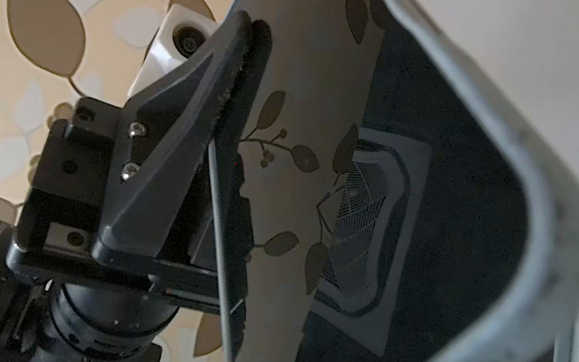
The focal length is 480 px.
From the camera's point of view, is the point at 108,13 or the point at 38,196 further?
the point at 108,13

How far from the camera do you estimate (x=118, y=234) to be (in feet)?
0.522

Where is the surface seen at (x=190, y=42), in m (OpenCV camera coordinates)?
(-0.053, -0.070, 0.249)

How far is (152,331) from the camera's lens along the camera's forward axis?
8.52 inches

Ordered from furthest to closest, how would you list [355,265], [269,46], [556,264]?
1. [269,46]
2. [355,265]
3. [556,264]

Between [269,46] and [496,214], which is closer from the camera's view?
[496,214]

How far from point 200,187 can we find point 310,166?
79 millimetres

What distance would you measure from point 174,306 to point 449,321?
0.552 feet

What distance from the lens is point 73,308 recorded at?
201mm

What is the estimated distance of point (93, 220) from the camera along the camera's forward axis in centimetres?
18.1

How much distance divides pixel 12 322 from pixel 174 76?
133 mm

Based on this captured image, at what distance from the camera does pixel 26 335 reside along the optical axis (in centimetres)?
22.4

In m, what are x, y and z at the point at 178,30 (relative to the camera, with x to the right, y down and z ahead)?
(-0.058, -0.074, 0.242)

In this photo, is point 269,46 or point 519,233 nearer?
point 519,233

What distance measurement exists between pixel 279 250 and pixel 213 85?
6.8 cm

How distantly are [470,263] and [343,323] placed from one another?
0.98 inches

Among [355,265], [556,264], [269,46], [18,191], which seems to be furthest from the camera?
[18,191]

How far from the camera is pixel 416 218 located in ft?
0.223

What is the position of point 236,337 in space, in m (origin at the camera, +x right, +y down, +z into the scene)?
(-0.011, 0.030, 0.104)

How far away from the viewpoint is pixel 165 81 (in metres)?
0.181

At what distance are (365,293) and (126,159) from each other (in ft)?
0.402

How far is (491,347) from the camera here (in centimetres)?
5.5

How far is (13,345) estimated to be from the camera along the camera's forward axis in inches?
8.73
